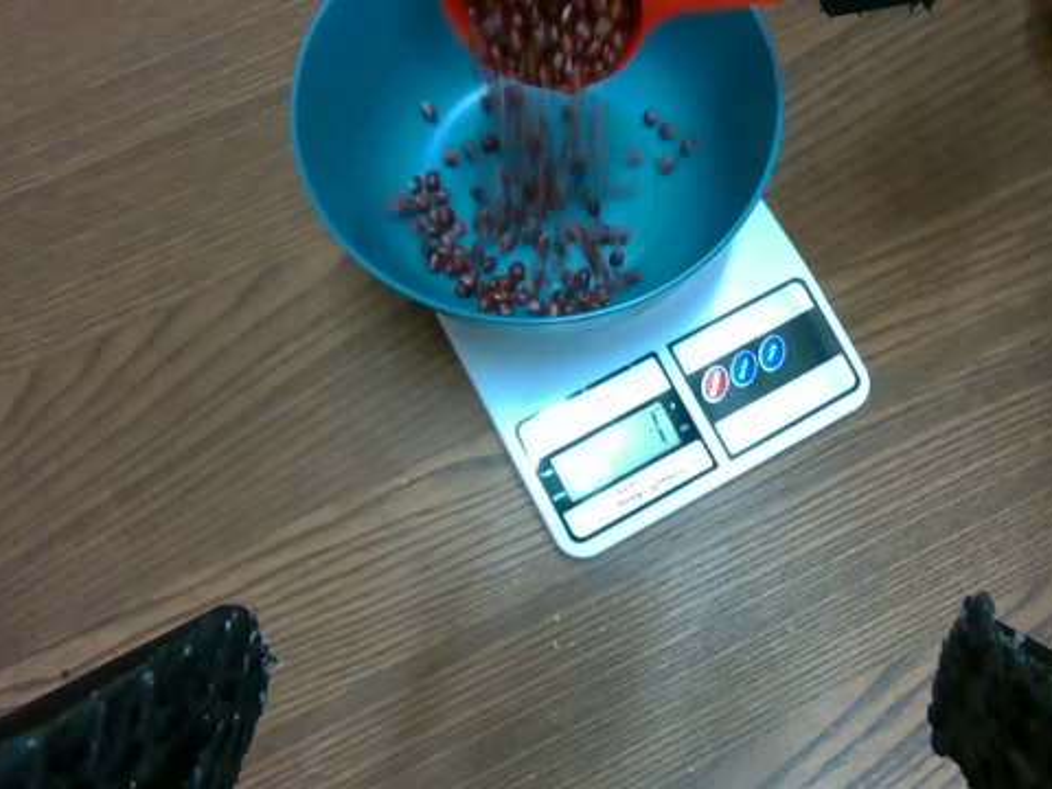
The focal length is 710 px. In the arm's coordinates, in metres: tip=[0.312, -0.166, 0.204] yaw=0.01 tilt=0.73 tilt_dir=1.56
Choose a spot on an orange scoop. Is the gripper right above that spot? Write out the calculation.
Orange scoop: at (597, 62)
Where the gripper would land: (599, 614)
Gap right in the image ≈ -0.004 m
Gap up in the image ≈ 0.173 m
Image right, in the arm's axes = (cos(yaw), sin(yaw)) = (cos(0.01), sin(0.01)) = (1.000, 0.010)
Image up, in the arm's axes = (-sin(yaw), cos(yaw)) = (-0.010, 1.000)
Move = gap right × image right + gap up × image up = -0.004 × (1.000, 0.010) + 0.173 × (-0.010, 1.000) = (-0.006, 0.173) m
Target = tip + move = (0.312, -0.166) + (-0.006, 0.173) = (0.306, 0.007) m
Distance to move = √((-0.006)² + 0.173²) = 0.173 m
Lined up (within 0.02 m)? 0.173 ≥ 0.02, so no
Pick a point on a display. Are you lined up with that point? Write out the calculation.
Display: at (636, 439)
Where the gripper would land: (599, 614)
Gap right in the image ≈ 0.015 m
Gap up in the image ≈ 0.071 m
Image right, in the arm's axes = (cos(yaw), sin(yaw)) = (cos(0.01), sin(0.01)) = (1.000, 0.010)
Image up, in the arm's axes = (-sin(yaw), cos(yaw)) = (-0.010, 1.000)
Move = gap right × image right + gap up × image up = 0.015 × (1.000, 0.010) + 0.071 × (-0.010, 1.000) = (0.014, 0.071) m
Target = tip + move = (0.312, -0.166) + (0.014, 0.071) = (0.326, -0.095) m
Distance to move = √(0.014² + 0.071²) = 0.072 m
Lined up (within 0.02 m)? 0.072 ≥ 0.02, so no
